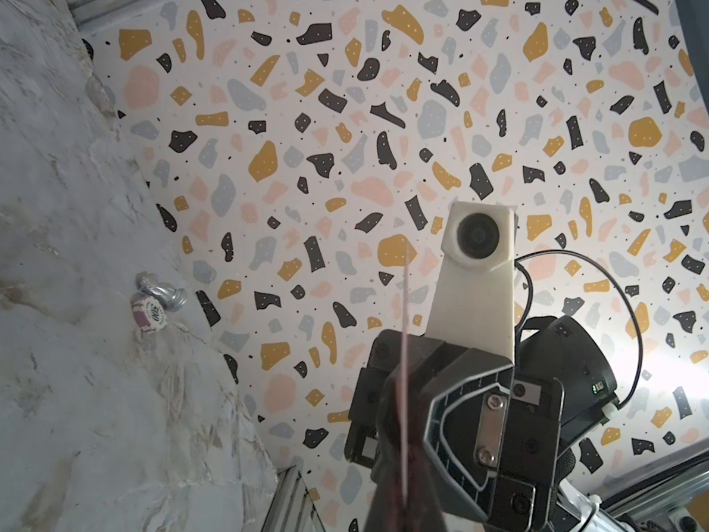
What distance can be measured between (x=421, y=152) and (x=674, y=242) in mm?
497

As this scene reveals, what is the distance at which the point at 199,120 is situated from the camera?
2.183 ft

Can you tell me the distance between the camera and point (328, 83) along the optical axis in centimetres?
66.2

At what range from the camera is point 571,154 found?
0.667 metres

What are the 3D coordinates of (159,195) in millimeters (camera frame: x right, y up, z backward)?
(-302, 104, -673)

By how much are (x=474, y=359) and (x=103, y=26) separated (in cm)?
74.5

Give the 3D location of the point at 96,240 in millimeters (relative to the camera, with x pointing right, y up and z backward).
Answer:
(-261, 25, -448)

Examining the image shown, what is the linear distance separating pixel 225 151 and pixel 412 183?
30.4 cm

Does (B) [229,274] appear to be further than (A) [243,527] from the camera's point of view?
Yes

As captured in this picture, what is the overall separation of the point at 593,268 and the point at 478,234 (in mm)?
587

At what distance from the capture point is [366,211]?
0.678 m

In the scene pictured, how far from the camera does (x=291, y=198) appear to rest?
0.675 meters

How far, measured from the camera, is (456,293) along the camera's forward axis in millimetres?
218

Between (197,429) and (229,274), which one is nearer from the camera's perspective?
(197,429)

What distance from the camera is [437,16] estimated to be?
654mm

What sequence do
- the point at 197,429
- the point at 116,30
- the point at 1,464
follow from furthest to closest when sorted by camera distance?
the point at 116,30 → the point at 197,429 → the point at 1,464

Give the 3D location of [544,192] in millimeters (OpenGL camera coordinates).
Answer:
(337, 120, -672)

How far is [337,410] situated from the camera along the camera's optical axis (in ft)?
2.290

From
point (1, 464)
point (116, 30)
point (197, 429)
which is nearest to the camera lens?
point (1, 464)

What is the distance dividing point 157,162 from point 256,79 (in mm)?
197

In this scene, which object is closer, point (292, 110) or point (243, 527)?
point (243, 527)

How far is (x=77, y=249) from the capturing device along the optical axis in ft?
1.360

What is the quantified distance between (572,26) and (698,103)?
27.6cm
